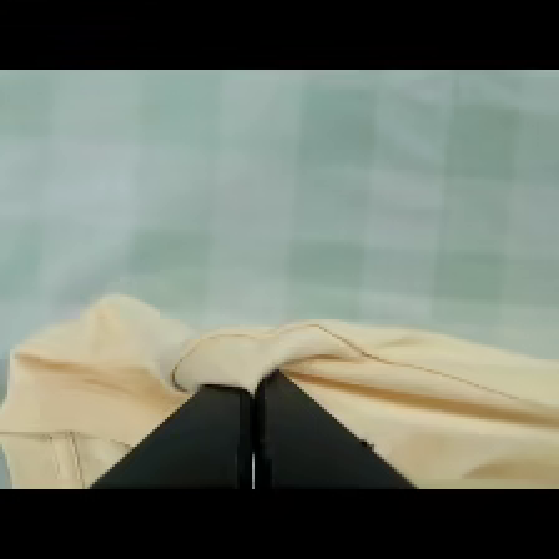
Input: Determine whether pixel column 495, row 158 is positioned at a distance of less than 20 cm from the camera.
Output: No.
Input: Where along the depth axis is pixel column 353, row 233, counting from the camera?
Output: 30.1 cm.
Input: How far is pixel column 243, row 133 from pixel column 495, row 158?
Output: 13.0 cm.
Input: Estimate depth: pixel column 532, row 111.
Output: 31.8 cm.
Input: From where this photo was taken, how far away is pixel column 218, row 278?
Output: 29.5 cm.
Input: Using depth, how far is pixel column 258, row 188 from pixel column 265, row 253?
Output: 3.3 cm.
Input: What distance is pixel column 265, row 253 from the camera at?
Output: 29.7 cm.
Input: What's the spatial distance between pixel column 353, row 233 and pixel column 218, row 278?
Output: 7.1 cm.
